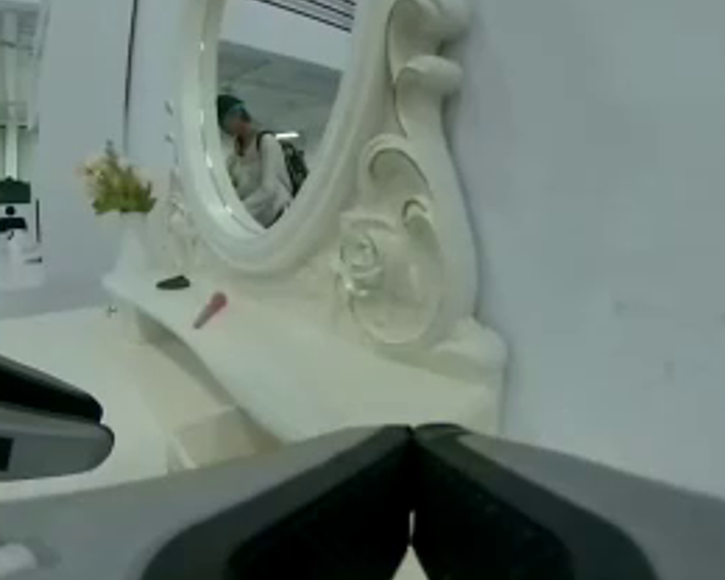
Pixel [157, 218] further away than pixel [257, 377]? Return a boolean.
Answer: True
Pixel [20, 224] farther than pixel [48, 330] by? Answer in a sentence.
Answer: The front-to-back separation from pixel [48, 330] back to pixel [20, 224] is 122.9 cm.
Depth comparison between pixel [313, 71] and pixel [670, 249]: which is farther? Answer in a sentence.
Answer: Checking pixel [313, 71] against pixel [670, 249], the farther from the camera turns out to be pixel [313, 71].
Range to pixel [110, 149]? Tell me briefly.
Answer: The photo places pixel [110, 149] at a depth of 71.1 cm.
